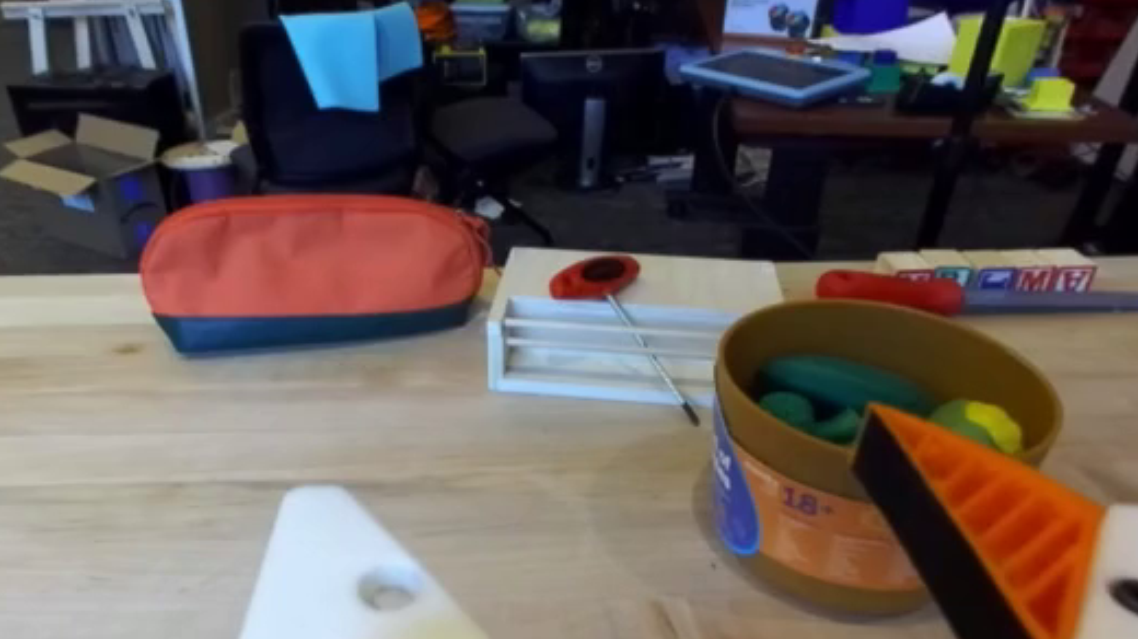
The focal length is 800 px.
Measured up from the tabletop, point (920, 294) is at 0.8 in.
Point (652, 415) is 0.0 in above the tabletop.
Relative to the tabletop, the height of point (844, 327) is 3.4 in.
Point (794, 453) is 3.4 in above the tabletop.
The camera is 11.5 in above the tabletop.
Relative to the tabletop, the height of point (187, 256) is 2.7 in.
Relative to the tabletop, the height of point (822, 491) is 2.9 in.
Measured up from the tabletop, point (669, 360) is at 0.8 in.
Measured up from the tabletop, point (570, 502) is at 0.0 in.
